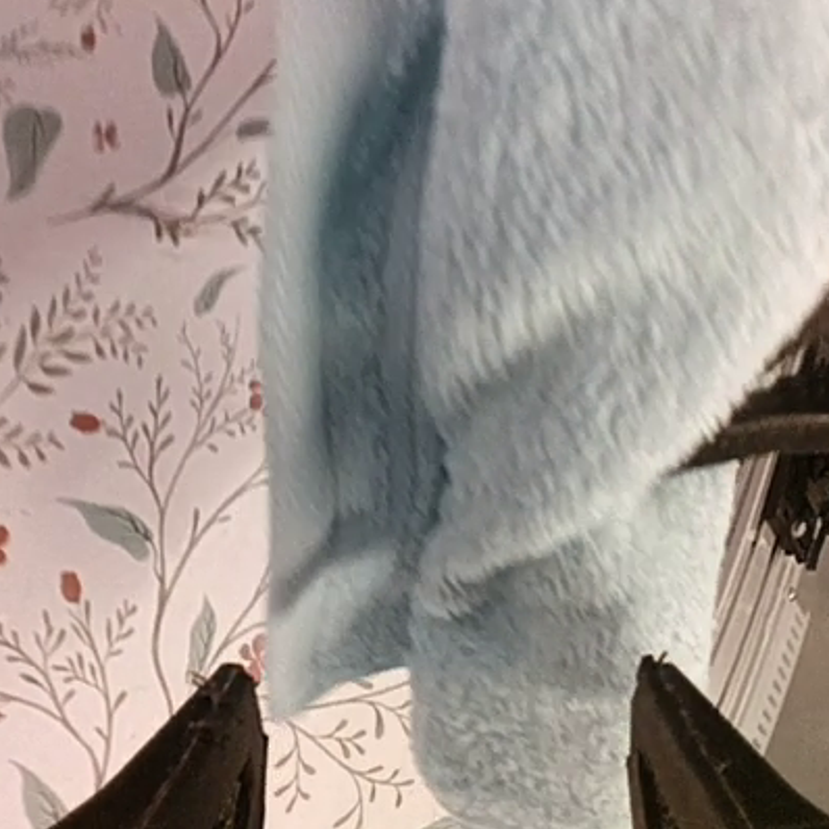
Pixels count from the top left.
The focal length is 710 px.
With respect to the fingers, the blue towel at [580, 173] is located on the right.
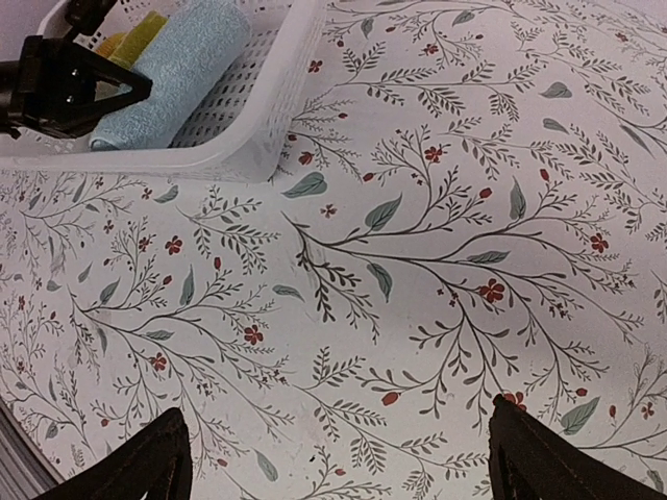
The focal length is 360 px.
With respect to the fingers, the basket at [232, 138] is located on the left.
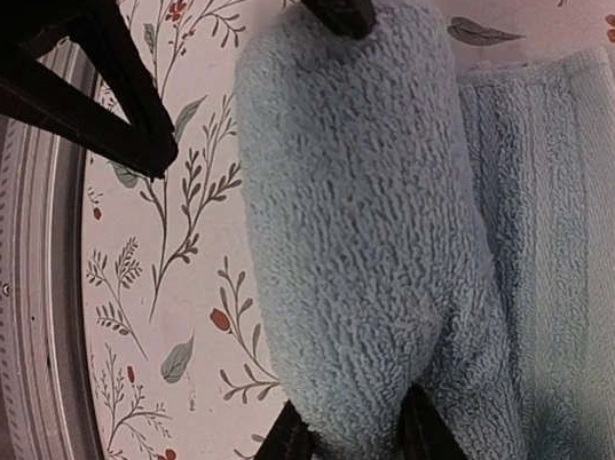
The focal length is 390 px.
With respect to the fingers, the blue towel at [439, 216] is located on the right.
